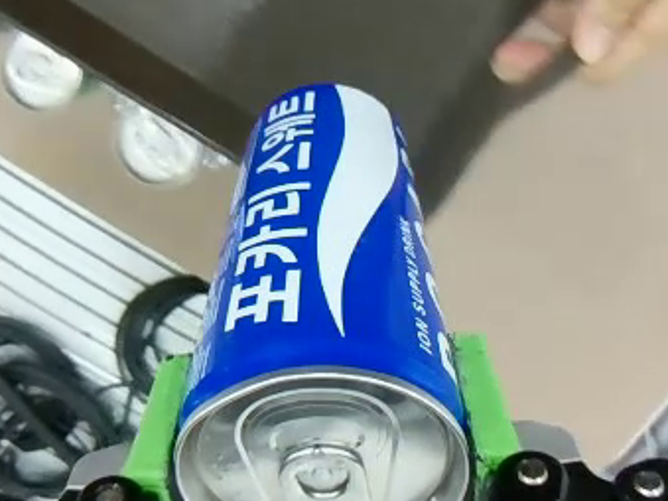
[request] Please report the distance between the lens and the blue can at <324, 283>. [cm]
[reply] 13.2 cm
[request] Checking: how far is the surface at <239, 245> from my camera right now, in cm?
[reply] 15.4 cm
[request] Give the depth of the surface at <203, 243> relative to the camera. [cm]
[reply] 56.5 cm
[request] How far does the camera sit from the surface at <320, 113>, in cm?
[reply] 19.7 cm
